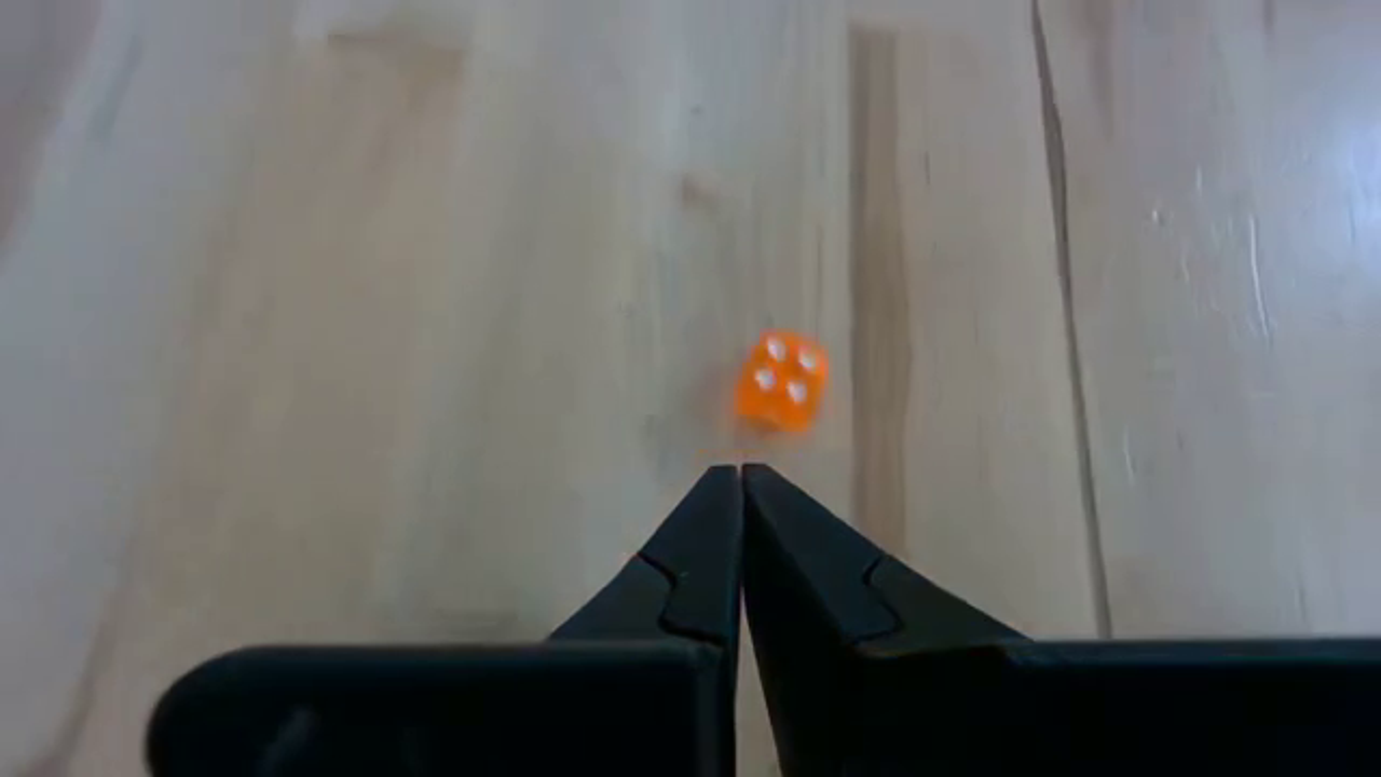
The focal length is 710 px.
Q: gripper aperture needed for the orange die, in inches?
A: Roughly 0.6 inches
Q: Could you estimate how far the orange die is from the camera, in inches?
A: Roughly 5.2 inches
